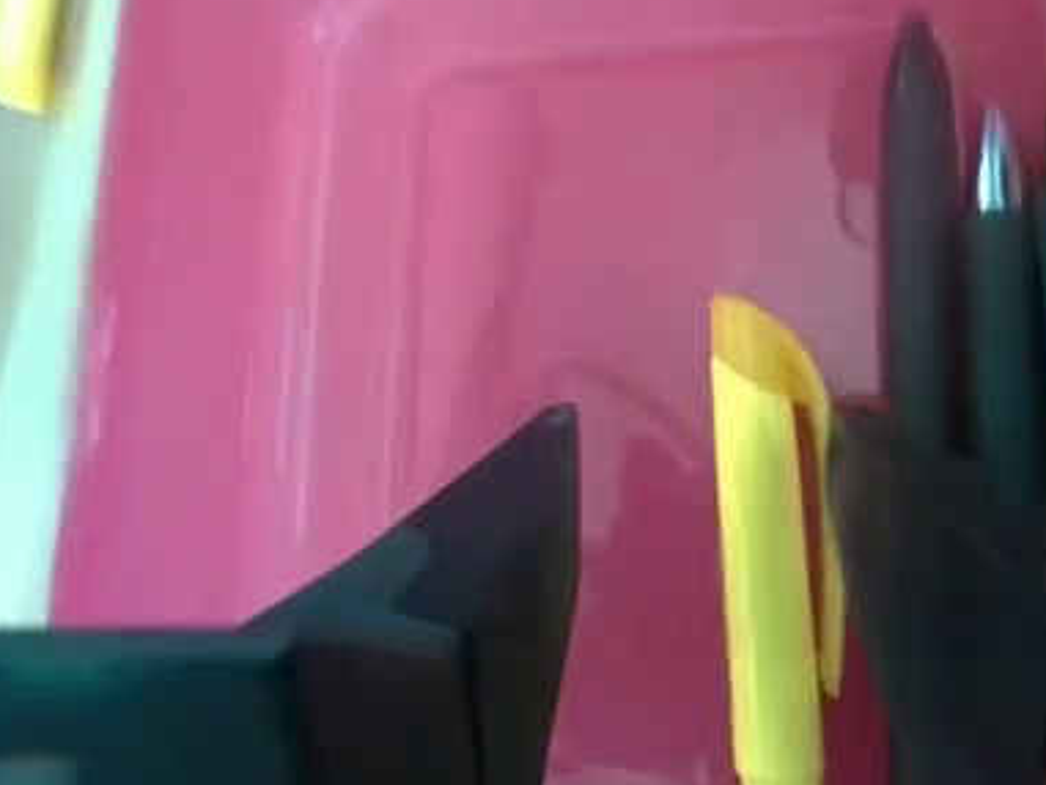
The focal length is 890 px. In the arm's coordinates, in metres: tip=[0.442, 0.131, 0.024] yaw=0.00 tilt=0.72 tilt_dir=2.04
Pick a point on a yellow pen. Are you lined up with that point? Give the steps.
Yellow pen: pixel (764, 542)
Spot straight below the gripper: (729, 478)
Error right in the picture ≈ 0.004 m
Error up in the picture ≈ -0.008 m
Picture right, in the arm's axes = (cos(yaw), sin(yaw)) = (cos(0.00), sin(0.00)) = (1.000, 0.000)
Picture up, in the arm's axes = (-sin(yaw), cos(yaw)) = (0.000, 1.000)
Move = error right × picture right + error up × picture up = 0.004 × (1.000, 0.000) + (-0.008) × (0.000, 1.000) = (0.004, -0.008) m
Goal = tip + move = (0.442, 0.131) + (0.004, -0.008) = (0.446, 0.123) m
Distance to move = √(0.004² + (-0.008)²) = 0.009 m
Lined up (within 0.02 m)? 0.009 < 0.02, so yes
